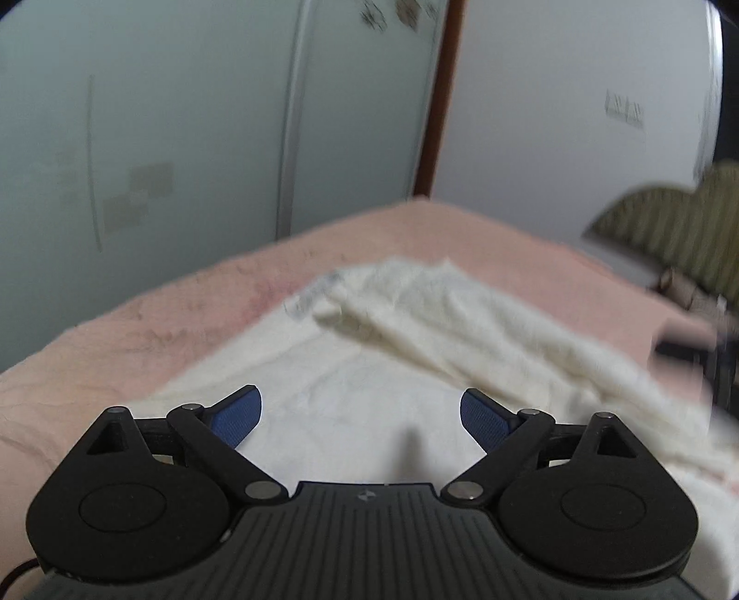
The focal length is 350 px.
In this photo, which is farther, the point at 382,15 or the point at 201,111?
the point at 382,15

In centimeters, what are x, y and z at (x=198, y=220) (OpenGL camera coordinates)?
(-36.5, 19.7, -67.0)

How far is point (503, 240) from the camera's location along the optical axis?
1.834ft

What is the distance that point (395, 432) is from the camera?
187 mm

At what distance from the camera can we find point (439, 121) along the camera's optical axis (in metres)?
1.392

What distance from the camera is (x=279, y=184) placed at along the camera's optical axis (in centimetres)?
83.8

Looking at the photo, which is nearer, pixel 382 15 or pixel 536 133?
pixel 382 15

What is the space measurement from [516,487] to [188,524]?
0.064 metres

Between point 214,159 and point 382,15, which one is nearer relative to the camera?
point 214,159

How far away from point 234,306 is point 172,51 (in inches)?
21.56

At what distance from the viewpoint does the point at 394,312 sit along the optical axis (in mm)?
289

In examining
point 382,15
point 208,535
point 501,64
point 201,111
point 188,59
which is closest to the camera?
point 208,535

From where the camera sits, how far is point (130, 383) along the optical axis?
0.187 metres

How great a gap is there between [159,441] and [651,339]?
56.9 centimetres

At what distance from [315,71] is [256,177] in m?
0.340

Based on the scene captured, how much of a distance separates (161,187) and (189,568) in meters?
0.692

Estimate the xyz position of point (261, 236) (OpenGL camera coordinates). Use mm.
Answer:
(-276, 195, -861)

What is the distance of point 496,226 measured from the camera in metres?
0.617

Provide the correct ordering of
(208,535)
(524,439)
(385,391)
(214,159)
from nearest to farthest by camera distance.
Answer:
(208,535) → (524,439) → (385,391) → (214,159)

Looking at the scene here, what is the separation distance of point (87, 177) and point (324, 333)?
522 mm

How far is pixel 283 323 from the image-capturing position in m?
0.269

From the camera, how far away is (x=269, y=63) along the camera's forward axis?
2.029ft

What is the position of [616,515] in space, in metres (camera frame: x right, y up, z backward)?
(0.048, -0.039, -0.044)
